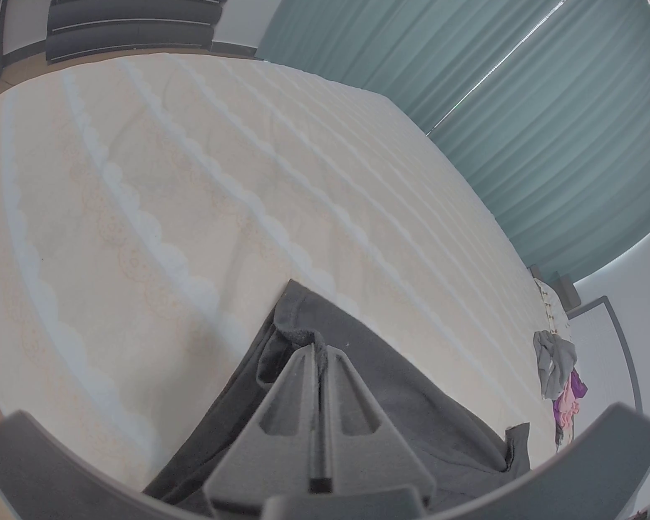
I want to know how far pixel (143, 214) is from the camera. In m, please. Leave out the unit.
0.116

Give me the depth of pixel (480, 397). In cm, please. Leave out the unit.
22.7

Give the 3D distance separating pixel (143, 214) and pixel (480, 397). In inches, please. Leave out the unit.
16.1

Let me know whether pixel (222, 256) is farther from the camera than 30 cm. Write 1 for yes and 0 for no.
0

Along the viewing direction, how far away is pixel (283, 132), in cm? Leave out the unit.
25.0

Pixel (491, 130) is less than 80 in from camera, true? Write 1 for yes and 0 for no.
1

